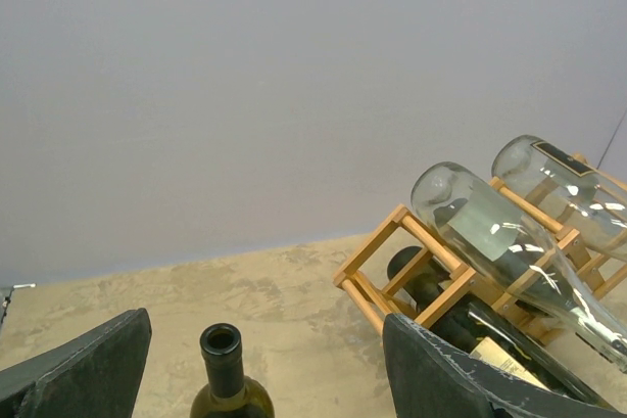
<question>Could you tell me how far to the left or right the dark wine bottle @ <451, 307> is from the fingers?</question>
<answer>Just about 17.8 centimeters right.</answer>
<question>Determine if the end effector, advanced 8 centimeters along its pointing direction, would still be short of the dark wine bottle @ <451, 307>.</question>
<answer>Yes.</answer>
